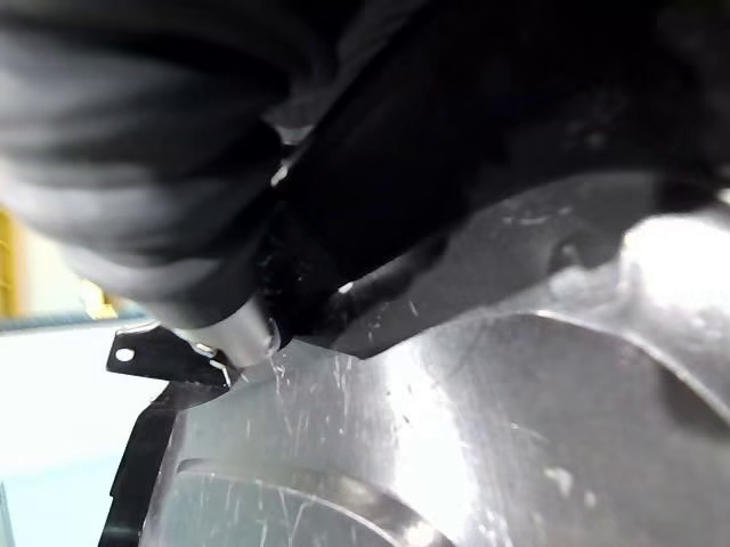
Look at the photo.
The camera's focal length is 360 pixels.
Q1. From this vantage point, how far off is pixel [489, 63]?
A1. 7.4 cm

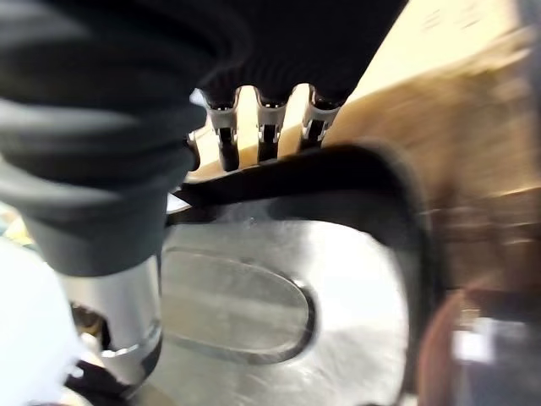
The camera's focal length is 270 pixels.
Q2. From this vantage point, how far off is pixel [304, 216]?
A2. 16.3 cm

